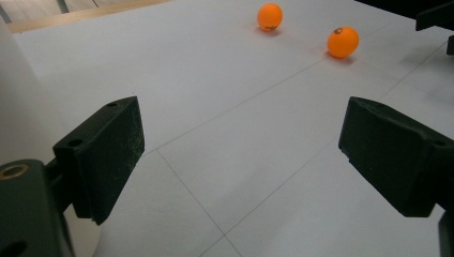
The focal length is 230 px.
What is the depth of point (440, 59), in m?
0.352
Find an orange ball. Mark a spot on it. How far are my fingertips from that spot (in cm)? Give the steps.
Where the fingertips would meet: pixel (237, 118), depth ≈ 10.8 cm
Orange ball: pixel (344, 36), depth ≈ 30.7 cm
Forward = object depth − fingertip depth = 30.7 − 10.8 = 19.9 cm
Right of the fingertips ≈ 15.1 cm
Down from the fingertips ≈ -11.7 cm
Total distance = √(forward² + right² + down²) = √(19.9² + 15.1² + (-11.7)²) = 27.6 cm
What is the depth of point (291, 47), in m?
0.345
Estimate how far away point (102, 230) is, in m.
0.152
